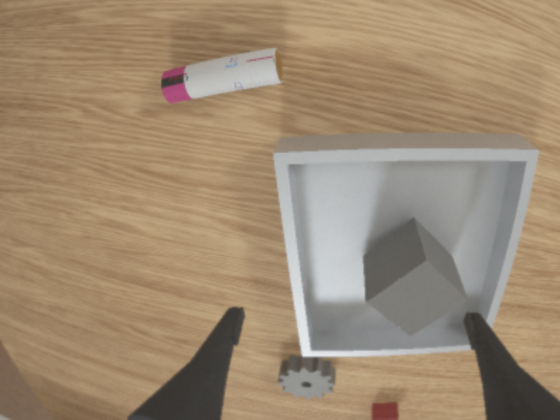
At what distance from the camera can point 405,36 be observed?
0.192 m

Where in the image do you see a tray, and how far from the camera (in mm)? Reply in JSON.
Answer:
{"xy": [383, 204], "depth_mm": 247}

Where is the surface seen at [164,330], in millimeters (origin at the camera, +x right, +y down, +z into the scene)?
(-119, 120, 356)

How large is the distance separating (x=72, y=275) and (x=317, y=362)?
0.845 feet

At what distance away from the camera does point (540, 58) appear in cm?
18.0

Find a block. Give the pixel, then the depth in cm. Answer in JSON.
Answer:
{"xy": [412, 279], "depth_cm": 21.5}

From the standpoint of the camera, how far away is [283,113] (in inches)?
9.00

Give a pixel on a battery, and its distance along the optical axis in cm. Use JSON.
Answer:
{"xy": [222, 75], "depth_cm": 20.0}

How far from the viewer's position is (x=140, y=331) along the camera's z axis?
365 millimetres

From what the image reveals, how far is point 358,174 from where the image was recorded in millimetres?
239

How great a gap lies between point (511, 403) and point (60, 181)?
1.081 feet

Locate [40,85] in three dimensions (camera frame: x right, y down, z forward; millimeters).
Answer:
(-185, -96, 238)

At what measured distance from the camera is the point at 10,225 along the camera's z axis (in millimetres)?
319

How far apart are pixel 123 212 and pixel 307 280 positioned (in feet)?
0.517

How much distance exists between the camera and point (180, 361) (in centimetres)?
38.2

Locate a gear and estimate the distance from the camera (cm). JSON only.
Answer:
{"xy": [307, 376], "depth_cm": 33.2}

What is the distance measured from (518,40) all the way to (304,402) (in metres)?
0.407

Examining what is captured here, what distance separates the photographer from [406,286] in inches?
8.60
